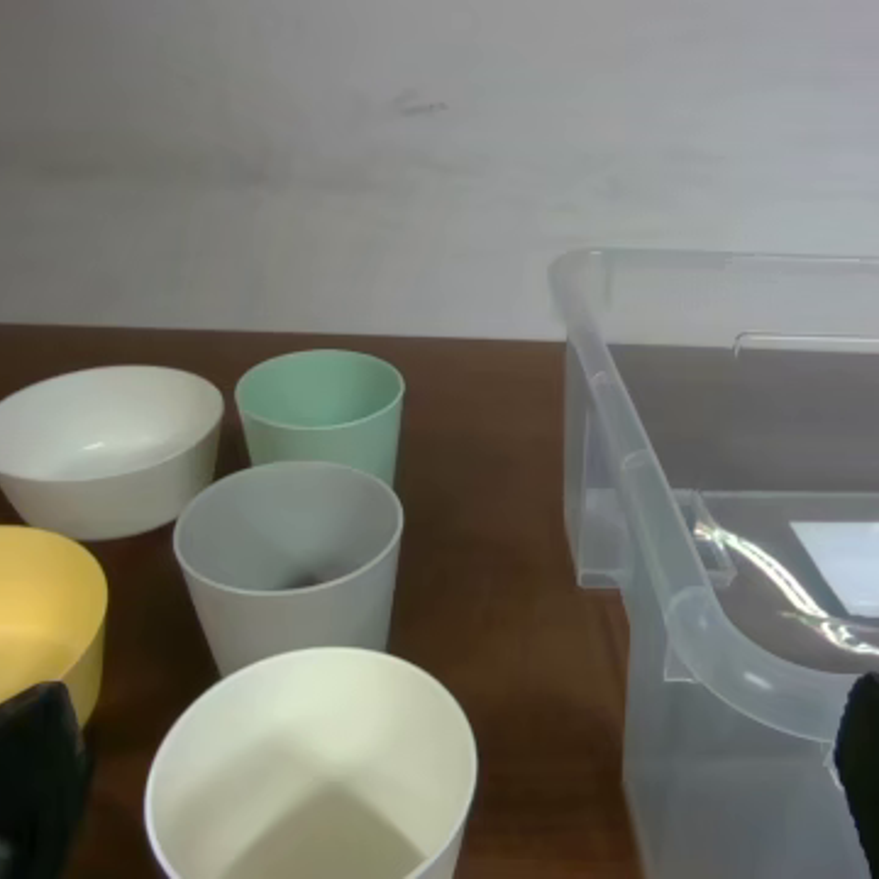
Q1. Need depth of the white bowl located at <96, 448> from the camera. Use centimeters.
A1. 44.7 centimeters

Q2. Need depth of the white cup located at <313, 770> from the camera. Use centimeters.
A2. 23.1 centimeters

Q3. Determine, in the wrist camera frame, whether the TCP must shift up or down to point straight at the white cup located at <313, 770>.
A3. Down

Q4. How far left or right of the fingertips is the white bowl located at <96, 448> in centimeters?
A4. 21.3 centimeters left

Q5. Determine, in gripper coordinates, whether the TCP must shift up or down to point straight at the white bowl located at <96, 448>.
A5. Down

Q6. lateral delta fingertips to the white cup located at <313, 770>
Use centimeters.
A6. 4.6 centimeters left

